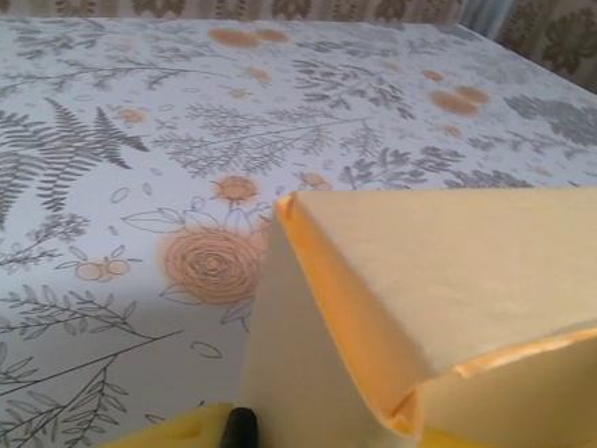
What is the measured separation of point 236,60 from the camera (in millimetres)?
387

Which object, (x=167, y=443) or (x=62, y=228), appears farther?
(x=62, y=228)

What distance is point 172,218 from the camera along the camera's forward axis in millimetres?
228

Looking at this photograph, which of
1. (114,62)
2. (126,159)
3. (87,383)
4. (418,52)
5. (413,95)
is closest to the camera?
(87,383)

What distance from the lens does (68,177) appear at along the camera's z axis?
23.3 cm

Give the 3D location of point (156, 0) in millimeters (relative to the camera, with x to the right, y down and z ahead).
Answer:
(-122, -191, 447)

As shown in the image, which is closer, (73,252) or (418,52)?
(73,252)

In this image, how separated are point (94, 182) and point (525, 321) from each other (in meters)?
0.214

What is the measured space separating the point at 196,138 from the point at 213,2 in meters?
0.249

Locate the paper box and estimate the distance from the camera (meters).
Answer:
(345,371), 0.058 meters

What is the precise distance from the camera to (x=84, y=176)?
9.31 inches

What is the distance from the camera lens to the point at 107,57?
13.37 inches

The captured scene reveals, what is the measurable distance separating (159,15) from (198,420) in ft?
1.457

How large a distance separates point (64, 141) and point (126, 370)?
13.9cm

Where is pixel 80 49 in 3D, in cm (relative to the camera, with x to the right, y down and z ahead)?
(-14.3, -11.5, 34.1)

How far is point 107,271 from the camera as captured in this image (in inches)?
7.64

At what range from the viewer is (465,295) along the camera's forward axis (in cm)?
6.1

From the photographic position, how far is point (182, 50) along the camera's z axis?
37.7cm
